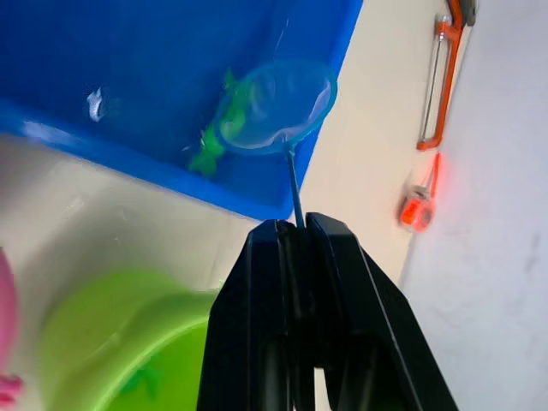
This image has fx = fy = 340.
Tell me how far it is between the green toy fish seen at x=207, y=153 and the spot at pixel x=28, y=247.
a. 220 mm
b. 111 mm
b
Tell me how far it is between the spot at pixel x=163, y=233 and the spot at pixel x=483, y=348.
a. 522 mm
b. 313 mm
a
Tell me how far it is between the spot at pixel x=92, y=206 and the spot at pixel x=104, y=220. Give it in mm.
11 mm
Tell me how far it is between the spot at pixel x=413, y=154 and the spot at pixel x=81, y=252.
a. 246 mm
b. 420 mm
b
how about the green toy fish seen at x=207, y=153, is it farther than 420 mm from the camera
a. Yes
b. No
b
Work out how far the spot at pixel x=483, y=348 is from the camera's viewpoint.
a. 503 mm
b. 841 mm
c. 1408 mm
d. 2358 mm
a
